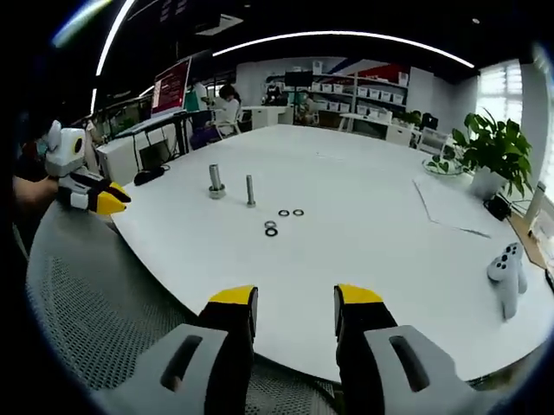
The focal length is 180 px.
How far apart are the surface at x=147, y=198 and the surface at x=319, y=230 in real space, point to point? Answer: 41.3 centimetres
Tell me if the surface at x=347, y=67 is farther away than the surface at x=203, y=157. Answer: yep
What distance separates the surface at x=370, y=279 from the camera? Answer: 20.1 centimetres
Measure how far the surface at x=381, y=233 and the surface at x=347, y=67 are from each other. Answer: 570.3 centimetres
